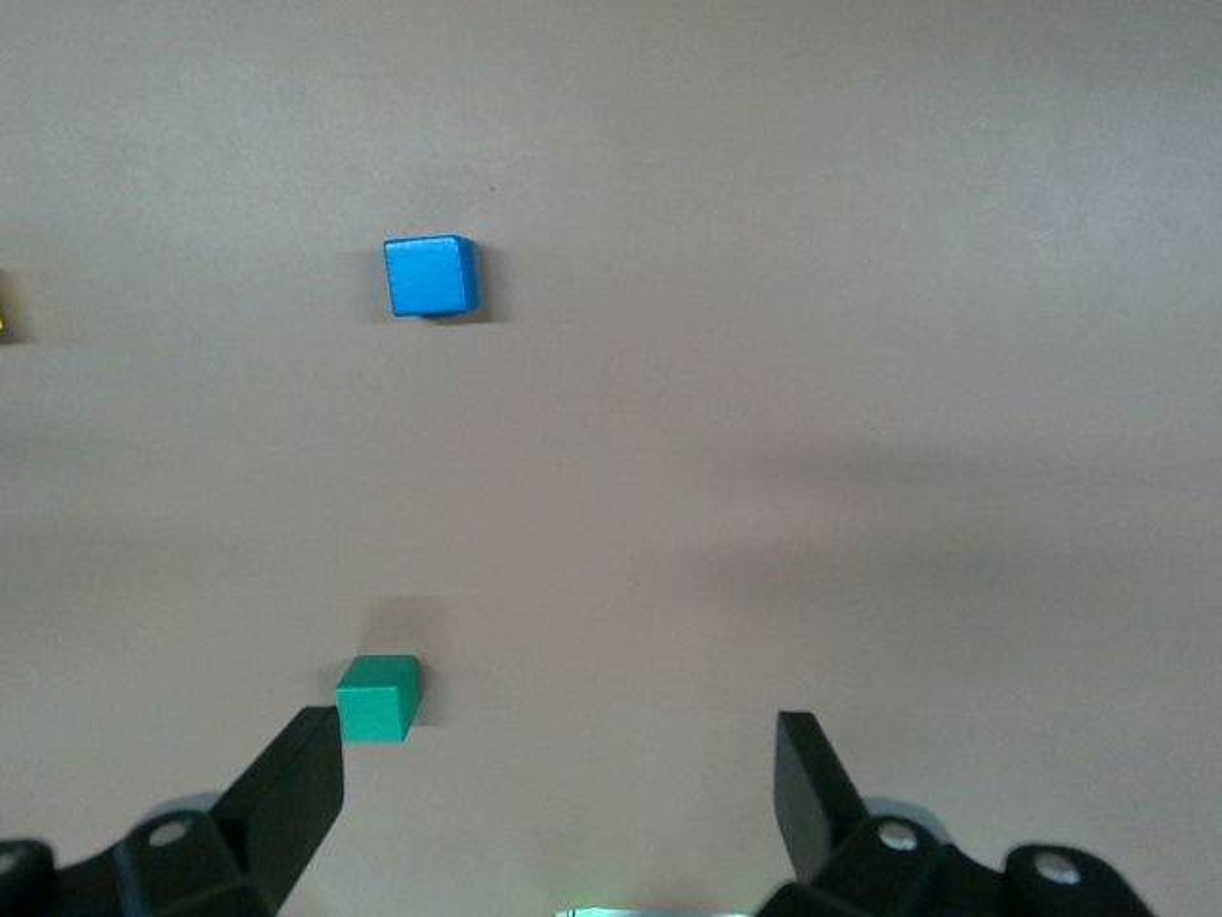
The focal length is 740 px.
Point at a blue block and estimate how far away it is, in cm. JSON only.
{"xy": [430, 276], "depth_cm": 48.6}
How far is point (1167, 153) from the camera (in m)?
0.518
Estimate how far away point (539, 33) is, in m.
0.493
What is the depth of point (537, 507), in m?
0.576
